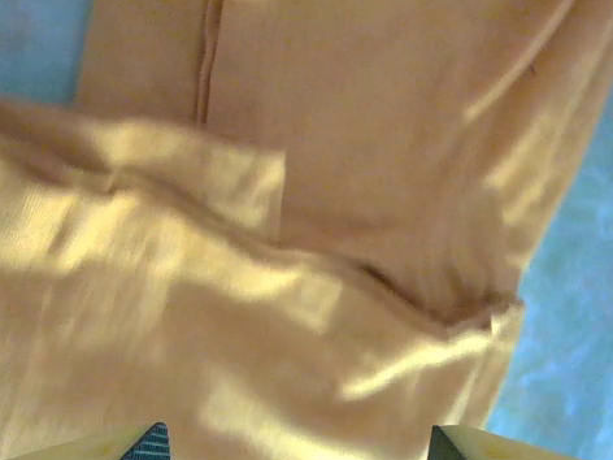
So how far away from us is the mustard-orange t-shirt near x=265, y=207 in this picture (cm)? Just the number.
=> 14.2
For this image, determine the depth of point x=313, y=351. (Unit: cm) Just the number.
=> 17.3
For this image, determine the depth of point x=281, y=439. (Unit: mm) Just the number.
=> 175
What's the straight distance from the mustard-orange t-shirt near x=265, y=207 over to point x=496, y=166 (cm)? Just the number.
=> 10.6
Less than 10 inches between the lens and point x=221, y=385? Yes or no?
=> Yes.
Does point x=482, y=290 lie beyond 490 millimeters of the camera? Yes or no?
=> No.
